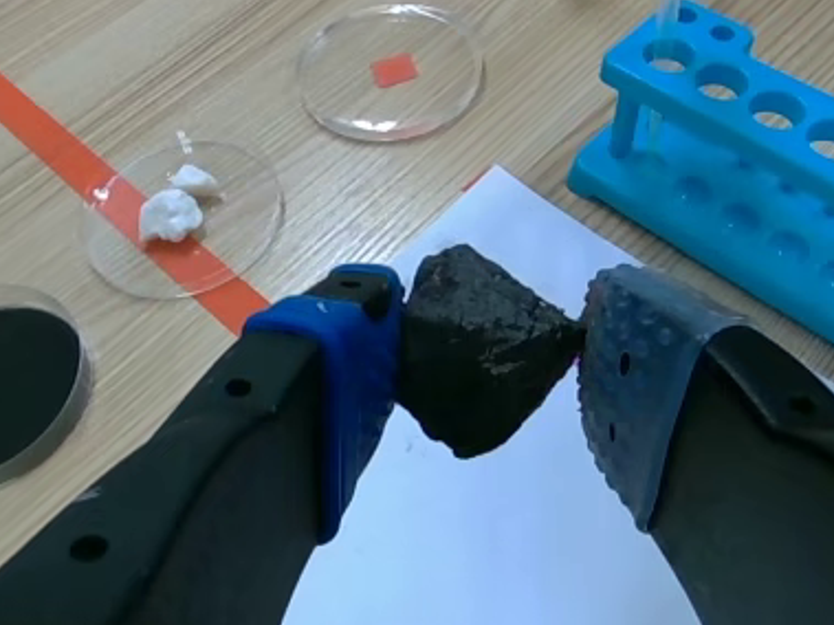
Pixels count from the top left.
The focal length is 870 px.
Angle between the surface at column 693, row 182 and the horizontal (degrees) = 3
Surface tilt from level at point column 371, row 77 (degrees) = 1
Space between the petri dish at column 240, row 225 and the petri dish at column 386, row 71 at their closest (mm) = 35
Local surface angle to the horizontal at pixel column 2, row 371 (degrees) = 4
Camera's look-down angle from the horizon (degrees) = 57
